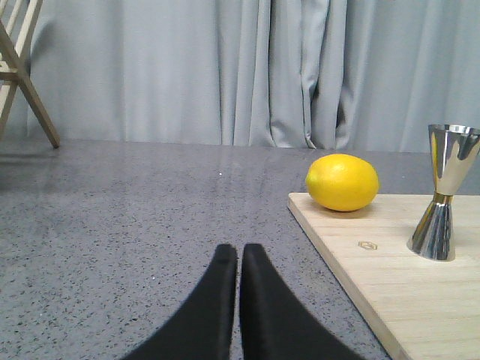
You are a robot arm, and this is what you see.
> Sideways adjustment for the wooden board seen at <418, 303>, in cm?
13.0 cm right
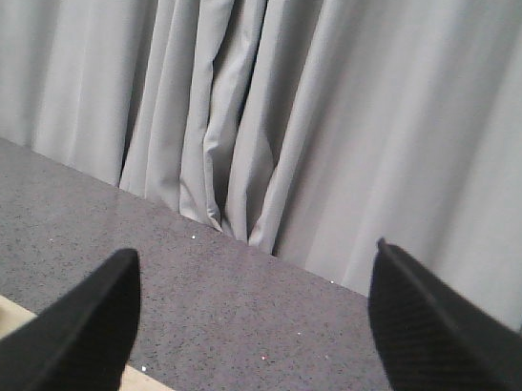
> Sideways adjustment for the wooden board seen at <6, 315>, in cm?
23.2 cm left
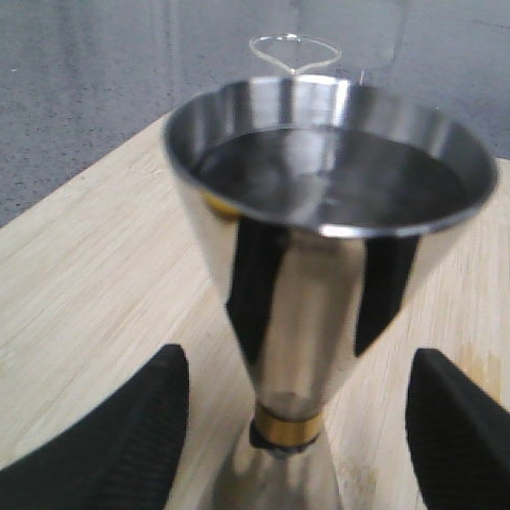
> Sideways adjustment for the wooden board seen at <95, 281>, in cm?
8.1 cm left
